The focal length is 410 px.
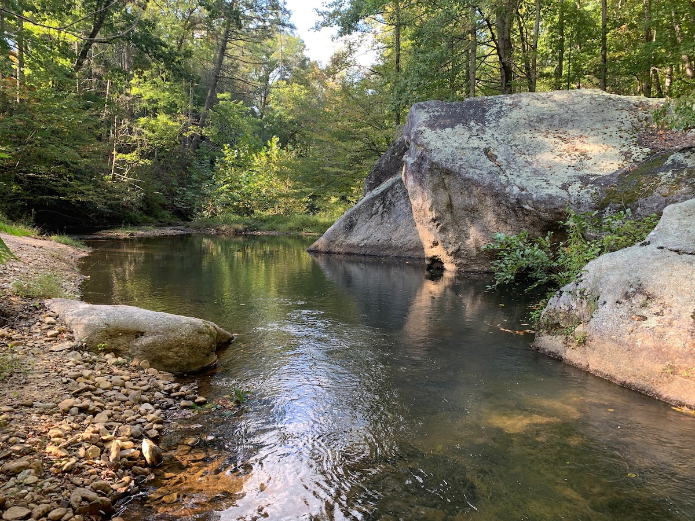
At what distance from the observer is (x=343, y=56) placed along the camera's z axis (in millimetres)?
22828

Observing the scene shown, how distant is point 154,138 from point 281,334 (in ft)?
75.7

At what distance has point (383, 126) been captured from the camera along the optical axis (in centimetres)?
2206

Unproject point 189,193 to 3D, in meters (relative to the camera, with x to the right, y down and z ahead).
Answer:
(-11.16, -4.71, 28.70)

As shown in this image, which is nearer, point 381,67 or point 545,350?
point 545,350

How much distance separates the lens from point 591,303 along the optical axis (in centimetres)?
488

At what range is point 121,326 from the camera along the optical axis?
15.3 feet

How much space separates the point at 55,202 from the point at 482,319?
17573mm

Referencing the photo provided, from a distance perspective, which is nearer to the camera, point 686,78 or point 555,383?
point 555,383

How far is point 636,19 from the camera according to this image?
1561 centimetres

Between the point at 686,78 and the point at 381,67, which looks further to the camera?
the point at 381,67

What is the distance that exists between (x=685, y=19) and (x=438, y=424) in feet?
54.8

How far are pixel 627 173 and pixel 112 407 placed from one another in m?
9.60

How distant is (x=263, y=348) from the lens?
18.0 feet

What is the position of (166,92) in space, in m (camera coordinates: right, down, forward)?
(-11.74, -10.88, 26.44)

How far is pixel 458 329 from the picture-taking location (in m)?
6.44

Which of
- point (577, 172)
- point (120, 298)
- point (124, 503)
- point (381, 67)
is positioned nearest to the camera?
point (124, 503)

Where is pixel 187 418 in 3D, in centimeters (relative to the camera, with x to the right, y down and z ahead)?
(-144, 142, 365)

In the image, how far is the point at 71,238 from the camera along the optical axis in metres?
15.6

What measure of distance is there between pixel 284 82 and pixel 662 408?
41267mm

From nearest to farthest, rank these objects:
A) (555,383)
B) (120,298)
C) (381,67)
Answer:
(555,383) < (120,298) < (381,67)

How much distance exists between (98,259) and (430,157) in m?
10.0

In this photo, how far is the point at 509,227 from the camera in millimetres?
9727
